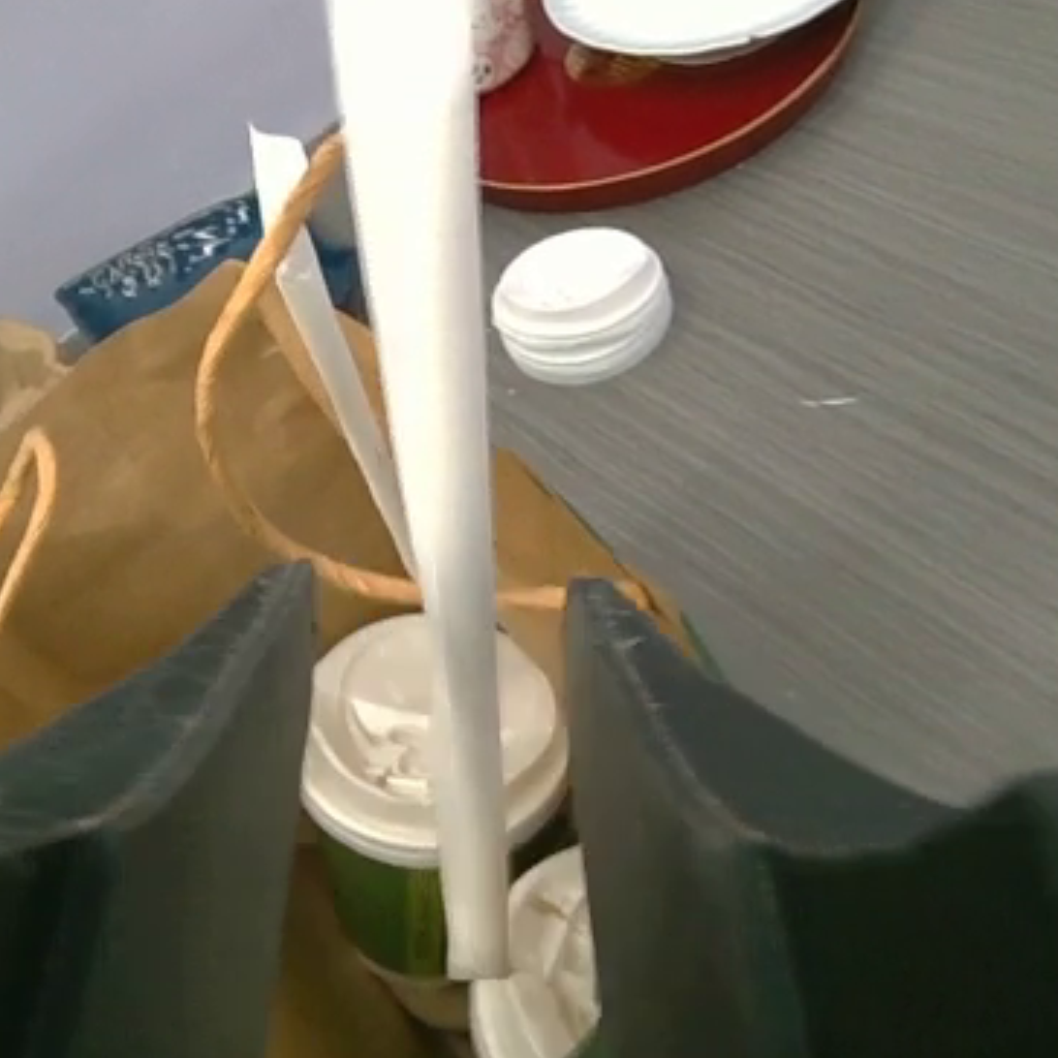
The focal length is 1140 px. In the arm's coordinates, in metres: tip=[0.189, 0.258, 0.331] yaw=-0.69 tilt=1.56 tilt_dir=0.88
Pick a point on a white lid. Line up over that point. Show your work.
White lid: pixel (364, 762)
Where the gripper would land: (444, 622)
Gap right in the image ~ -0.087 m
Gap up in the image ~ 0.067 m (measured in the arm's xy plane; from this camera angle, the point appears below the landing spot)
Image right, in the arm's axes = (cos(yaw), sin(yaw)) = (cos(-0.69), sin(-0.69)) = (0.771, -0.637)
Image up, in the arm's axes = (-sin(yaw), cos(yaw)) = (0.637, 0.771)
Move = gap right * image right + gap up * image up = -0.087 * (0.771, -0.637) + 0.067 * (0.637, 0.771) = (-0.024, 0.107) m
Target = tip + move = (0.189, 0.258) + (-0.024, 0.107) = (0.165, 0.365) m
Length of the move = sqrt((-0.024)**2 + 0.107**2) = 0.110 m
Lined up before the move (within 0.02 m)? 0.110 >= 0.02, so no
